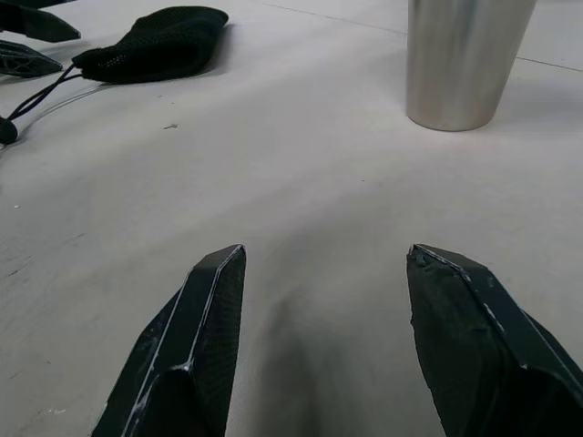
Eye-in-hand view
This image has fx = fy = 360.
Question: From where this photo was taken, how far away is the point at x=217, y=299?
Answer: Estimated at 0.074 meters.

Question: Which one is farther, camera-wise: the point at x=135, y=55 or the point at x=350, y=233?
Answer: The point at x=135, y=55, it's more distant.

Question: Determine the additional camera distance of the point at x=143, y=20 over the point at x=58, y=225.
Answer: It's 0.177 meters farther away.

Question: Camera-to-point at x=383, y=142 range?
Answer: Approximately 0.184 meters.

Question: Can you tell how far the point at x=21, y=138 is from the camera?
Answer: Its depth is about 0.227 meters.

